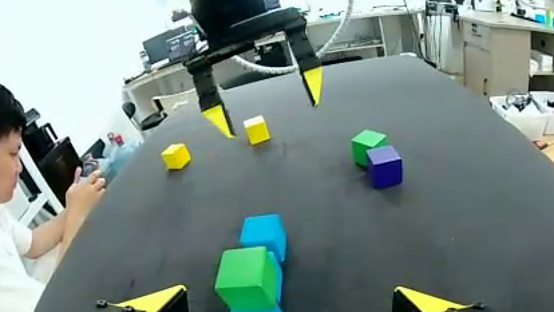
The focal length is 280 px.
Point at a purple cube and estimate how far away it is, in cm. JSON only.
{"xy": [384, 161], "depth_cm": 26.3}
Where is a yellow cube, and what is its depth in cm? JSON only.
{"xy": [175, 156], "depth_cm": 41.6}
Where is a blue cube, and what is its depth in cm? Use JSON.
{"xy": [262, 229], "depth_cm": 23.3}
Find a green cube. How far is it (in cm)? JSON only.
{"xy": [246, 279], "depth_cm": 16.0}
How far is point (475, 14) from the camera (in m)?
1.50
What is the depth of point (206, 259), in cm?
26.2
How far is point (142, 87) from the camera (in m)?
2.64
